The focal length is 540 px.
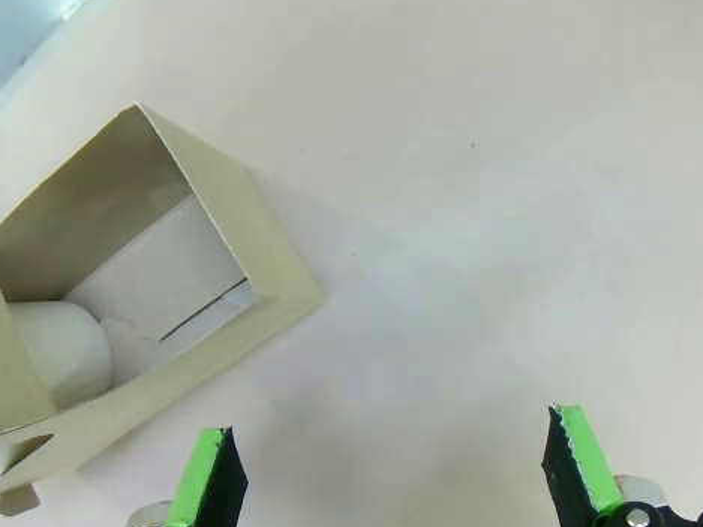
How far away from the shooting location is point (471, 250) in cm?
23.9

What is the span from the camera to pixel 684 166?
0.727 ft

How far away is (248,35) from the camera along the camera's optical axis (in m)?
0.275

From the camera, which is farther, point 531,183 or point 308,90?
point 308,90

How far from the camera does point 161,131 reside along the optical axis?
0.560 ft

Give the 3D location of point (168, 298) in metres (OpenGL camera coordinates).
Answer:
(-0.093, -0.017, -0.266)

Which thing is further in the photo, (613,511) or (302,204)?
(302,204)

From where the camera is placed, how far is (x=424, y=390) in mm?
236

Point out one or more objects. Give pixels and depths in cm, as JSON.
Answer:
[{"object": "carrier", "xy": [129, 355], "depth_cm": 26.8}]

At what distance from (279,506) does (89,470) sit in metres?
0.116

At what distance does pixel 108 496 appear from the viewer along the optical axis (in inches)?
10.33

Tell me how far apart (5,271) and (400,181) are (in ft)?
0.611

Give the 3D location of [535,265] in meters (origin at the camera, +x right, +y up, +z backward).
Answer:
(0.082, -0.001, -0.232)

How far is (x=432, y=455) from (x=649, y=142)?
0.587 ft

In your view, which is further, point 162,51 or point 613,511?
point 162,51

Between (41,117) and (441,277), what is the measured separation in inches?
10.48

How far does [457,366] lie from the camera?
0.768 feet

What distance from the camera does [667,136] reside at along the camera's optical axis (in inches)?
8.85
